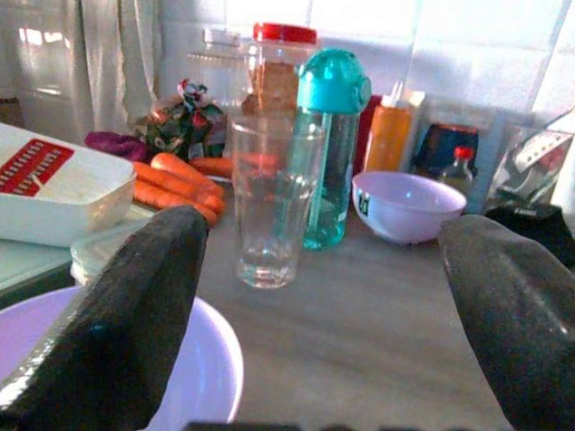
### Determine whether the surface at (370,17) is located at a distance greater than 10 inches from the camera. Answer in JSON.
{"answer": true}

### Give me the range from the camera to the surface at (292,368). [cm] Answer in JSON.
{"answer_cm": 24.8}

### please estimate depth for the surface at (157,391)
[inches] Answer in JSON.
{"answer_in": 2.8}

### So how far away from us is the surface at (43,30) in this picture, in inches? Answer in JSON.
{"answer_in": 35.6}

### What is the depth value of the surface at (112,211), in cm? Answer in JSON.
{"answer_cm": 32.7}

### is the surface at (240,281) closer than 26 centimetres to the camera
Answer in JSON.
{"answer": false}

